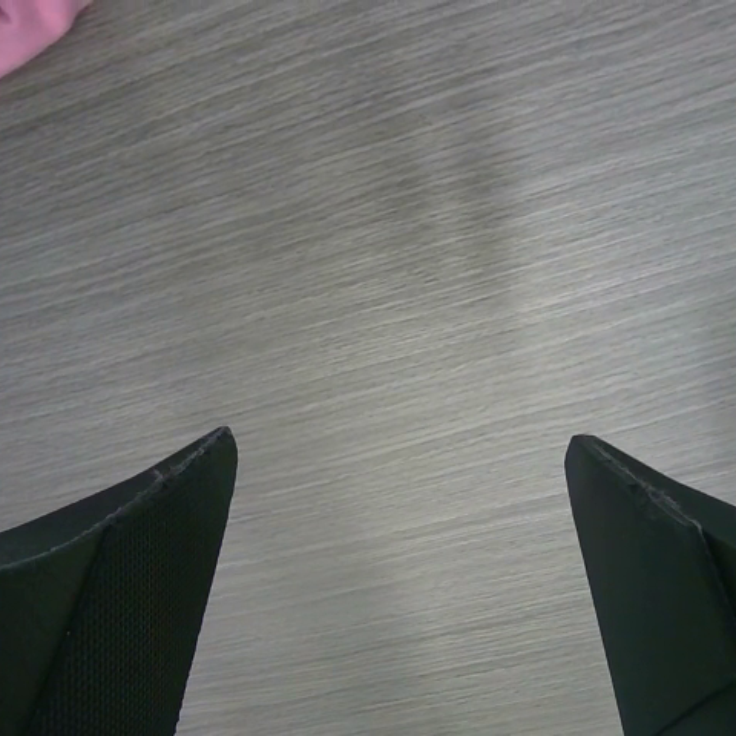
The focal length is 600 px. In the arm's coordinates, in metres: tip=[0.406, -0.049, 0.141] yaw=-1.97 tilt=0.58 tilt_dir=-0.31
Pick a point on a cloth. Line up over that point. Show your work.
Cloth: pixel (8, 31)
Spot straight below the gripper: (425, 329)
Offset right in the picture ~ -0.147 m
Offset up in the picture ~ 0.114 m
Picture right, in the arm's axes = (cos(yaw), sin(yaw)) = (cos(-1.97), sin(-1.97)) = (-0.389, -0.921)
Picture up, in the arm's axes = (-sin(yaw), cos(yaw)) = (0.921, -0.389)
Move = offset right * picture right + offset up * picture up = -0.147 * (-0.389, -0.921) + 0.114 * (0.921, -0.389) = (0.162, 0.091) m
Goal = tip + move = (0.406, -0.049) + (0.162, 0.091) = (0.568, 0.042) m
Distance to move = sqrt(0.162**2 + 0.091**2) = 0.186 m
Lined up already (within 0.02 m)? 0.186 >= 0.02, so no
